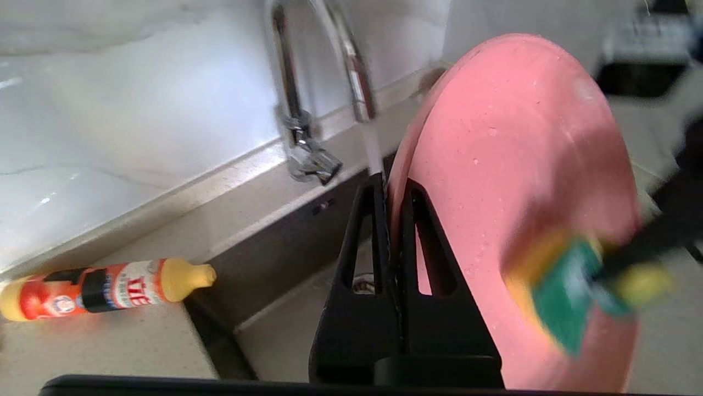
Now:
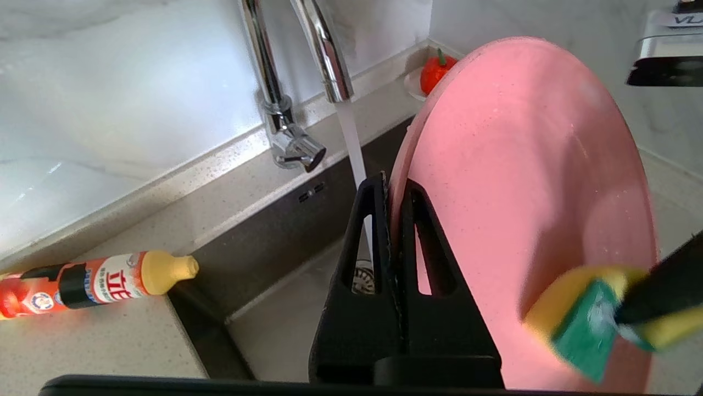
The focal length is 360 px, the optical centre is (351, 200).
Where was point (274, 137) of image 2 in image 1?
[292, 151]
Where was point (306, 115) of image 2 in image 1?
[322, 130]
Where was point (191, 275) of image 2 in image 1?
[208, 283]
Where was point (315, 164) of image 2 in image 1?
[330, 178]
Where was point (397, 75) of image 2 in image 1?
[411, 94]
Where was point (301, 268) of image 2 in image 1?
[310, 280]
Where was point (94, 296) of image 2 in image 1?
[114, 301]
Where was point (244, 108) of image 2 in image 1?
[262, 122]
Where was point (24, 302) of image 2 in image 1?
[46, 305]
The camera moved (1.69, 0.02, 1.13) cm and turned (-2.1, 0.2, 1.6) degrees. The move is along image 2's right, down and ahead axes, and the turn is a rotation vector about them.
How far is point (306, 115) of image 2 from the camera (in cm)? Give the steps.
Same point in image 1: (322, 130)
Lens distortion: small
Corrected for the turn = (322, 130) rotated by (2.1, -0.2, -1.6) degrees = (318, 117)
Disparity in x = 318 − 306 = 12 px
Pixels from centre = 318 − 351 = -33 px
Depth = (focal length × move right − pixels from centre × move ahead) ÷ disparity = (360 × 1.69 − (-33) × 1.13) ÷ 12 = (608.4 − (-37.29)) ÷ 12 = 645.69 ÷ 12 = 53.8 cm
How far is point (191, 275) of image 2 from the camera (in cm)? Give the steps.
Same point in image 1: (208, 283)
Lens distortion: small
Corrected for the turn = (208, 283) rotated by (2.1, -0.2, -1.6) degrees = (210, 273)
Disparity in x = 210 − 191 = 19 px
Pixels from centre = 210 − 351 = -141 px
Depth = (focal length × move right − pixels from centre × move ahead) ÷ disparity = (360 × 1.69 − (-141) × 1.13) ÷ 19 = (608.4 − (-159.33)) ÷ 19 = 767.73 ÷ 19 = 40.4 cm
